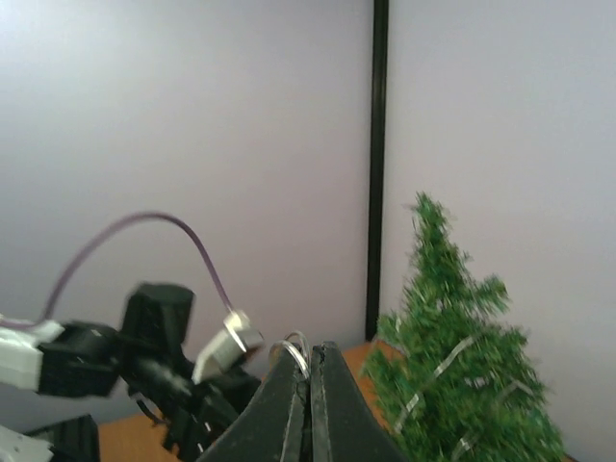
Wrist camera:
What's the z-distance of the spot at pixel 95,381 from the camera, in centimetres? Roughly 39.3cm.
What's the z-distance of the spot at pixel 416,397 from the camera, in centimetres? Roughly 35.2cm.
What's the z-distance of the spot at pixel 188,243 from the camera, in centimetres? Roughly 80.0cm.
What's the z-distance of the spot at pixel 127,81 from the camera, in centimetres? Roughly 68.7cm.
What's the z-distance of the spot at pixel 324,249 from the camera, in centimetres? Roughly 99.6cm.
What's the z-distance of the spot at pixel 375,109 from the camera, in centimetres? Roughly 98.7cm.
